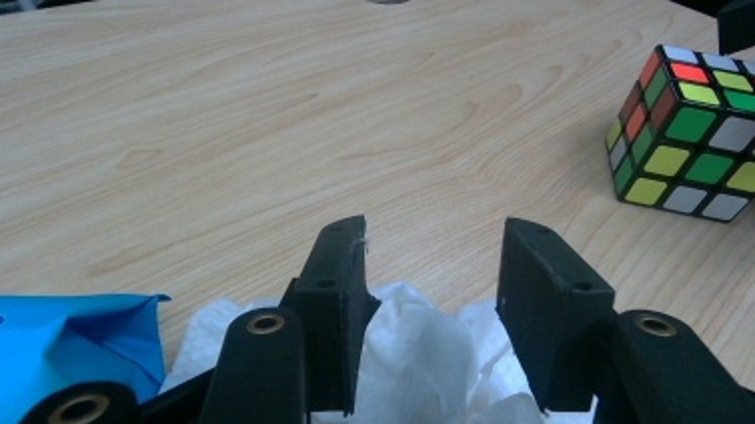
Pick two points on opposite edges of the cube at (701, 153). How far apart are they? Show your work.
Real size: about 7.4 cm
Opposite edges: (689, 214), (720, 57)
Size in pixels = sqrt((720 - 689)^2 + (214 - 57)^2) = 160 px
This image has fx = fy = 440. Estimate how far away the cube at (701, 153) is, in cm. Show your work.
Depth = focal length * real size / size in pixels = 440 * 7.4 / 160 = 20.4 cm
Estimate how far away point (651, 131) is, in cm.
19.5
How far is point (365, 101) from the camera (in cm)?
25.7
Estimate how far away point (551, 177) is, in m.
0.23
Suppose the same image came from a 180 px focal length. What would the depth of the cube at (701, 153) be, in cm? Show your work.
Depth = focal length * real size / size in pixels = 180 * 7.4 / 160 = 8.3 cm
